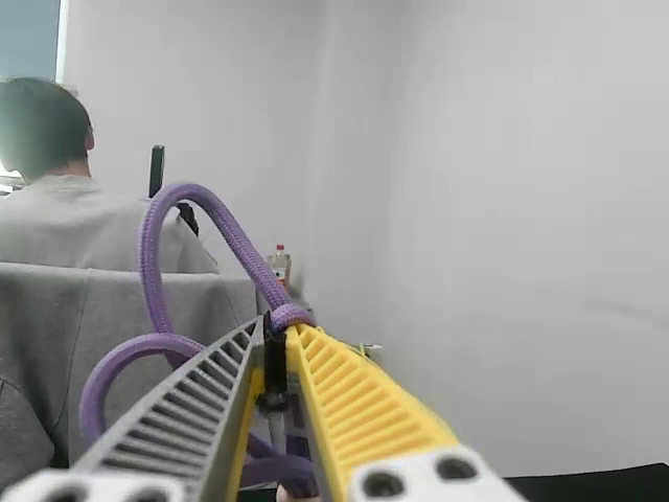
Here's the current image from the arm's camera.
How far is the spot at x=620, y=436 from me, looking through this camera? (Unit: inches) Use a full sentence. In camera coordinates, the spot at x=620, y=436 has a depth of 30.7 in.
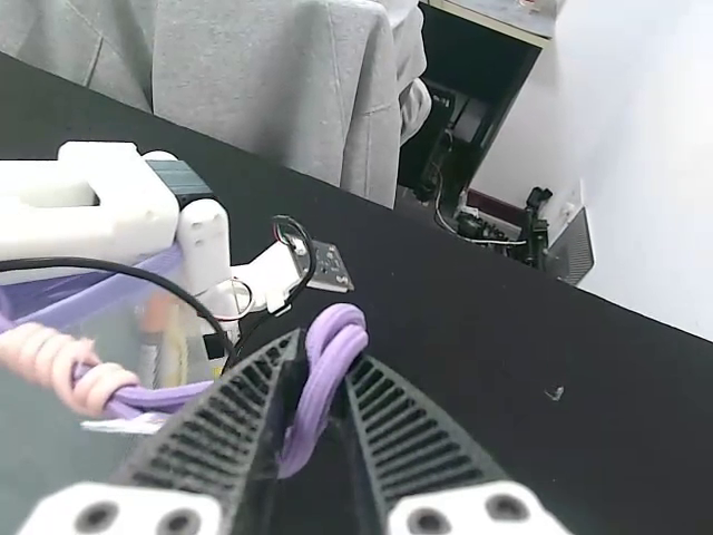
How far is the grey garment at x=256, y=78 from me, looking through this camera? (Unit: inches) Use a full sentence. In camera coordinates, the grey garment at x=256, y=78 has a depth of 25.3 in.
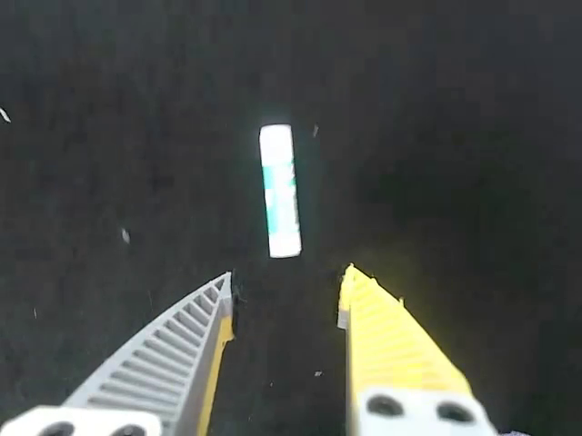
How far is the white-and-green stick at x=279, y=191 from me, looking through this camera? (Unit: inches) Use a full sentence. In camera coordinates, the white-and-green stick at x=279, y=191 has a depth of 10.3 in.
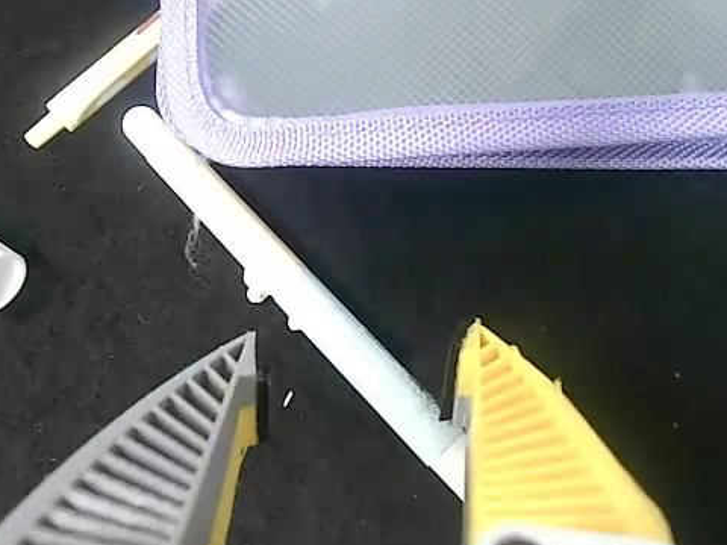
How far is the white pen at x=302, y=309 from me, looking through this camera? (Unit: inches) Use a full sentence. In camera coordinates, the white pen at x=302, y=309 has a depth of 7.1 in.
